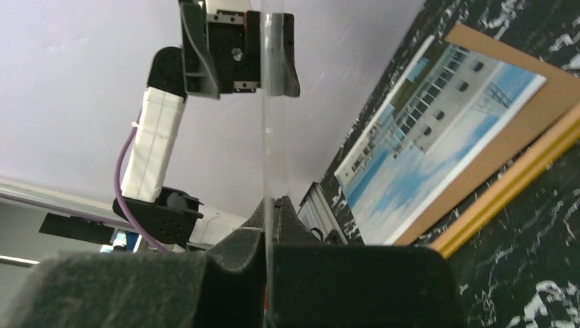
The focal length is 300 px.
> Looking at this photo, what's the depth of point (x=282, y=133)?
Point (x=282, y=133) sits 0.808 metres from the camera.
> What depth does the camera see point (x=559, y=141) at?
Measured from the camera, point (x=559, y=141) is 0.348 metres away.
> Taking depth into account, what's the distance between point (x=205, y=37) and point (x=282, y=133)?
distance from point (x=205, y=37) to point (x=282, y=133) is roughly 0.479 metres
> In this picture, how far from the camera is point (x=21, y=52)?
From the look of it, point (x=21, y=52) is 0.630 metres from the camera.
